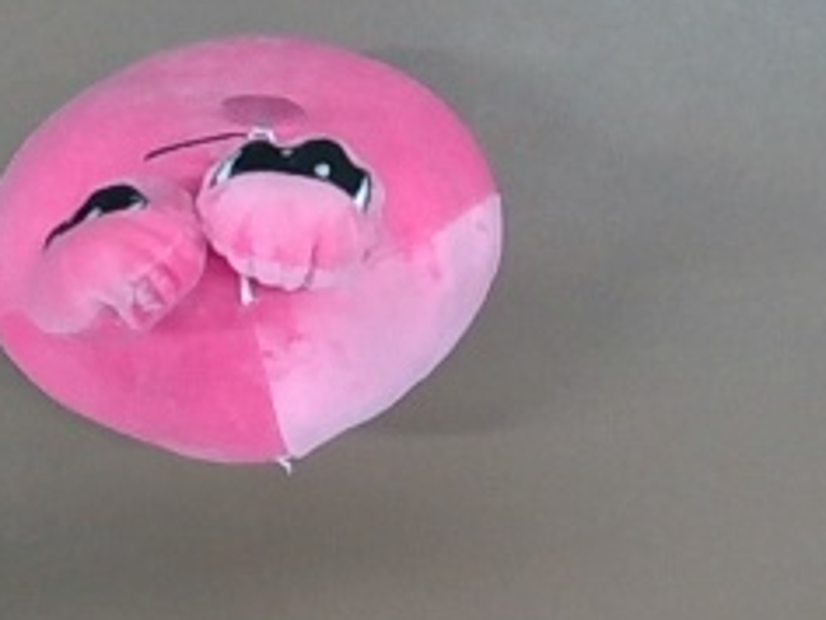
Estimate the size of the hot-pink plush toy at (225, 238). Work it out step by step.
Actual span ~ 16.9 cm
Opposite edges: (12, 162), (467, 325)
Span in the image = sqrt((467 - 12)**2 + (325 - 162)**2) = 483 px
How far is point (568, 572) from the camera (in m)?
0.602
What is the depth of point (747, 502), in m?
0.595
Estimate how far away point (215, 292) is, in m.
0.411
